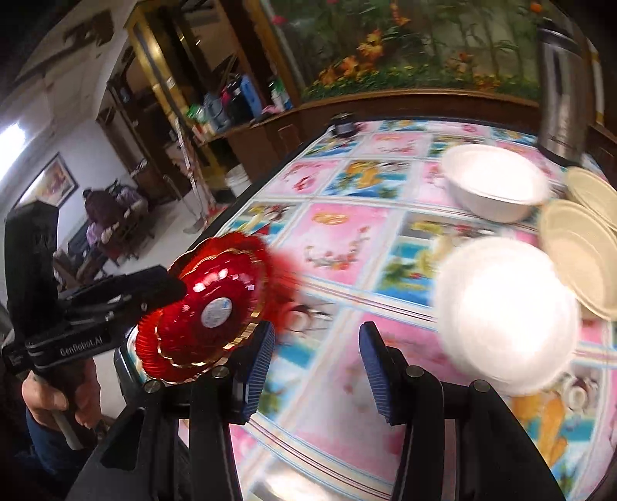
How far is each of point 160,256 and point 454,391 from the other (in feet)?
8.990

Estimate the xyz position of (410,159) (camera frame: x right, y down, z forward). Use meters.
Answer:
(0.172, -0.192, 0.376)

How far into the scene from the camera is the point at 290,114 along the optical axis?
51.28 inches

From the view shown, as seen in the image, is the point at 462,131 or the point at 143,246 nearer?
the point at 462,131

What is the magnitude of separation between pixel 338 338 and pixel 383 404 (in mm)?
139

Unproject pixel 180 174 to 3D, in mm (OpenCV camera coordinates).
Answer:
(-2138, -1462, 3145)

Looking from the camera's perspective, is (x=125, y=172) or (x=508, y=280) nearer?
(x=508, y=280)

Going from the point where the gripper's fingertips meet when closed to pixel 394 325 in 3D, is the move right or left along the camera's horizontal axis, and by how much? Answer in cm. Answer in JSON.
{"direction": "right", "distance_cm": 6.9}

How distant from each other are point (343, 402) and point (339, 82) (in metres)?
1.485

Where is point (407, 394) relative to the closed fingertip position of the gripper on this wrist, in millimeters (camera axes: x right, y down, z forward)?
(30, 7, -63)

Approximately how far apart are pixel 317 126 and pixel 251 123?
458mm

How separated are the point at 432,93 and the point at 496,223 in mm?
1072

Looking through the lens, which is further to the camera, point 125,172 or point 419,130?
point 125,172

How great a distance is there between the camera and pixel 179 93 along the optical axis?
1403 mm

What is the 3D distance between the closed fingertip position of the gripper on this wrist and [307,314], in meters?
0.106

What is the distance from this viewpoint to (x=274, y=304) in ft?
0.843

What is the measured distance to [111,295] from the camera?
0.504 ft

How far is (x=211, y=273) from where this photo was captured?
11.79 inches

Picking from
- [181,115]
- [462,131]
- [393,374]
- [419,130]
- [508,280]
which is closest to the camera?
[393,374]

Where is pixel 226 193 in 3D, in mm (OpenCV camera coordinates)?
(-904, -737, 2235)

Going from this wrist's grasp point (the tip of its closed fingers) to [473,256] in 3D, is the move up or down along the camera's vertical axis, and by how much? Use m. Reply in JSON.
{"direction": "up", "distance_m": 0.045}

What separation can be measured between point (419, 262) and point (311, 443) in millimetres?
199

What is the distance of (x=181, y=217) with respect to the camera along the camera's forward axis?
2.662 metres

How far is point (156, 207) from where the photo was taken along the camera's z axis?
3580mm

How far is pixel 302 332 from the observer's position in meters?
0.223

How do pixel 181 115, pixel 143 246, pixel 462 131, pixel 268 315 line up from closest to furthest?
pixel 268 315
pixel 462 131
pixel 181 115
pixel 143 246

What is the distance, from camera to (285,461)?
0.140 metres
